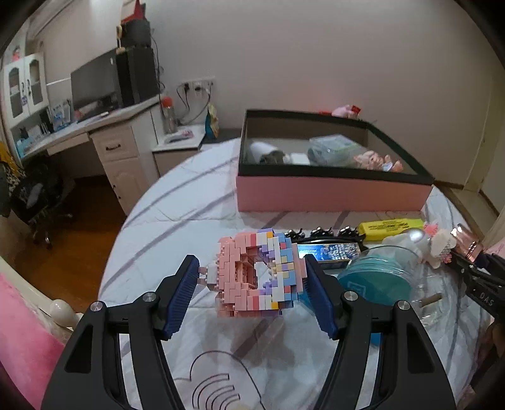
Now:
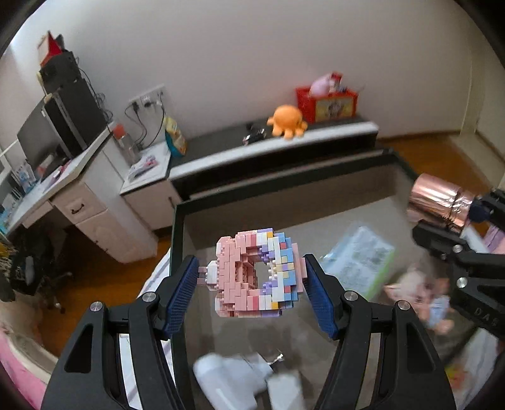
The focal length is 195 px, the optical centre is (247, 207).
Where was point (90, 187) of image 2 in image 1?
[134, 132]
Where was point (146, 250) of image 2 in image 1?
hidden
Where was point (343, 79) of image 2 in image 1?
[360, 113]
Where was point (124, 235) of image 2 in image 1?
[143, 187]
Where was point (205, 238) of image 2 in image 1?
[254, 133]
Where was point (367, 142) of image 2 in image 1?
hidden
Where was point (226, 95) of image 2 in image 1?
[263, 101]
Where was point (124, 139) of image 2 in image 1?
[169, 110]
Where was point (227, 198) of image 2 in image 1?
[273, 114]
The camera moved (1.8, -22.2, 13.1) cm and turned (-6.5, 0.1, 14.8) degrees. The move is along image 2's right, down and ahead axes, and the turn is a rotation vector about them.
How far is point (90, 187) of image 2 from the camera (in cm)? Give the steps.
Same point in image 1: (134, 132)
Lens distortion: too large to triangulate
Depth ~ 64.7 cm
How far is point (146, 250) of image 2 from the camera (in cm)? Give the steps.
Same point in image 1: hidden, so can't triangulate
Depth ~ 103.2 cm
